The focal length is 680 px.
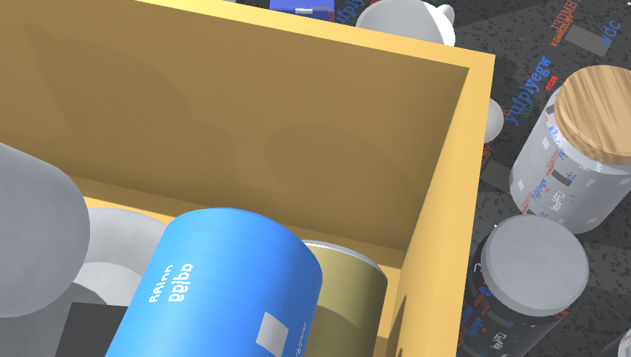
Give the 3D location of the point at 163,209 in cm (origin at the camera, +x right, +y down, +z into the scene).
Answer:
(-11.9, 2.4, 52.8)

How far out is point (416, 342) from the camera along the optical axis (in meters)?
0.297

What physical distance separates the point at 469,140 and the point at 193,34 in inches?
6.06

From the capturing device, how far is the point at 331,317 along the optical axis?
362mm

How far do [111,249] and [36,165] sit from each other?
0.172 m

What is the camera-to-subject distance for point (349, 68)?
1.150 ft

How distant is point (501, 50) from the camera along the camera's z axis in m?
0.626

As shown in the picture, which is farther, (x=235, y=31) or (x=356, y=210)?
(x=356, y=210)

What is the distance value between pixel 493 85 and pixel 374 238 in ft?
0.645

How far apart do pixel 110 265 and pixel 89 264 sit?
15 mm

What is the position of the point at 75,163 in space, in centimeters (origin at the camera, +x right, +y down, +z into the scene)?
(-18.4, -1.2, 52.0)

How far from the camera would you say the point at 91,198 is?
1.742 feet

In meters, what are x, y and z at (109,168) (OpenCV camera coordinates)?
(-0.156, -0.008, 0.514)

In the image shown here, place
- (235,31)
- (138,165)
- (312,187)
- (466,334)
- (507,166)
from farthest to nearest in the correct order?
1. (507,166)
2. (138,165)
3. (312,187)
4. (466,334)
5. (235,31)

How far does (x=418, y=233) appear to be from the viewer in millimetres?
420

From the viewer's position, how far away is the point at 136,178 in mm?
518

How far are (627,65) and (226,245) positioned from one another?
18.80 inches

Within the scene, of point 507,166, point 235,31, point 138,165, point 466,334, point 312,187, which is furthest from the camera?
point 507,166

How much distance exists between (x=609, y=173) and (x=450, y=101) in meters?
0.159

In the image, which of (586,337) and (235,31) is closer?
(235,31)

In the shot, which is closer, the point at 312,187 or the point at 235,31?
the point at 235,31

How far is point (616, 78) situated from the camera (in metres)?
0.463

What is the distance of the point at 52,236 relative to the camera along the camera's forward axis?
33.0cm
